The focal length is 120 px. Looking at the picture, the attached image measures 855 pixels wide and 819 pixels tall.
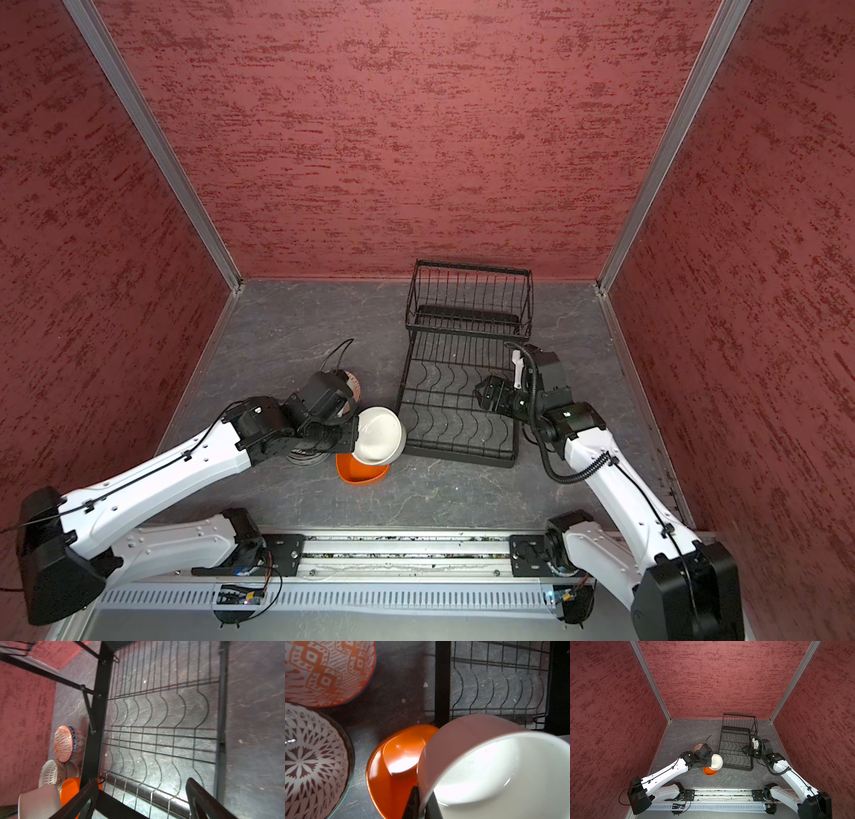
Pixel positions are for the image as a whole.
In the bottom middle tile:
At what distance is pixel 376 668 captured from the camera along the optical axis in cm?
19.2

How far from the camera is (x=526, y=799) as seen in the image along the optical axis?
121 millimetres

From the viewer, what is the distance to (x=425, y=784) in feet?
0.249

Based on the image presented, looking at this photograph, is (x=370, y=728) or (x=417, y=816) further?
(x=370, y=728)

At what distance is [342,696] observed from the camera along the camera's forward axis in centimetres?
13.4

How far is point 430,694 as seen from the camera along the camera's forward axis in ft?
0.747

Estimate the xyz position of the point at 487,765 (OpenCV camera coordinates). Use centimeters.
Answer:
(5.9, 3.3, 12.9)

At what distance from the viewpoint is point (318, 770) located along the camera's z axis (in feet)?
0.475

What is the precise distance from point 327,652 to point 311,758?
0.125 meters

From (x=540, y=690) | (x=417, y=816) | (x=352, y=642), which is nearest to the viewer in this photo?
(x=417, y=816)

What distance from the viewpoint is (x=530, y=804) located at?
11.8 centimetres

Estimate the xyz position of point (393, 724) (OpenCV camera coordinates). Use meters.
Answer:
(-0.058, -0.009, 0.213)

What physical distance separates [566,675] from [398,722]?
364 mm

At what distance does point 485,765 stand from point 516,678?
0.846 ft

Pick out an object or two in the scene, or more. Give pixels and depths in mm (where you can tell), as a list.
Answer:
- orange bowl (397,764): 223 mm
- plain white bowl (505,774): 132 mm
- black wire dish rack (442,668)
- black patterned bowl (291,764): 135 mm
- red-orange patterned bowl (308,655): 141 mm

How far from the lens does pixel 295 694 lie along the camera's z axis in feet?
0.394

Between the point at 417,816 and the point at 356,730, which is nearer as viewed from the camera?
the point at 417,816

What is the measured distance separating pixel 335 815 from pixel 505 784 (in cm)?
24.7
